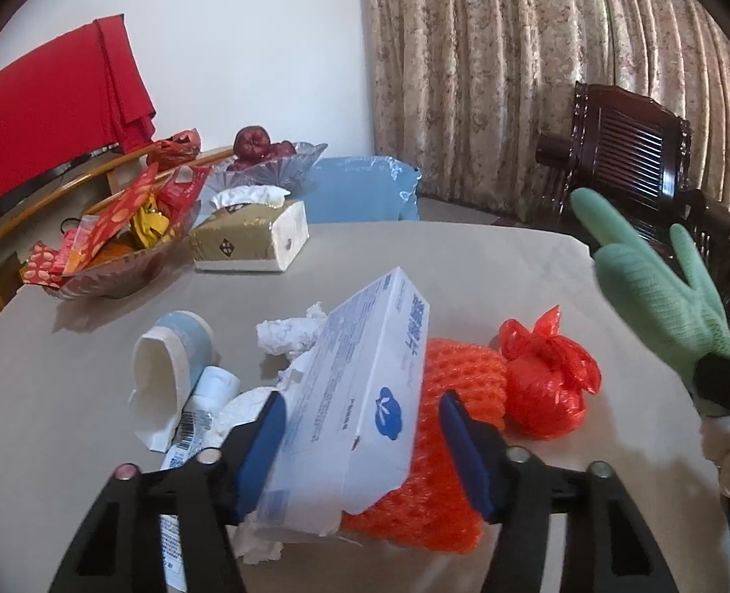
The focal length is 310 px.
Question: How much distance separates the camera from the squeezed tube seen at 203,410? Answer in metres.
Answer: 0.14 m

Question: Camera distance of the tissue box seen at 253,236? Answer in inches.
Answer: 11 in

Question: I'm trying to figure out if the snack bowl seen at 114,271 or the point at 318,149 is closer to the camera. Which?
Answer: The snack bowl seen at 114,271

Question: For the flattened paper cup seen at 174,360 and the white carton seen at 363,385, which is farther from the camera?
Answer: The flattened paper cup

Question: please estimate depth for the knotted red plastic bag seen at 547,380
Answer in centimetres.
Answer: 13 cm

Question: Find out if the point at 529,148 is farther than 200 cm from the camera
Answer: No

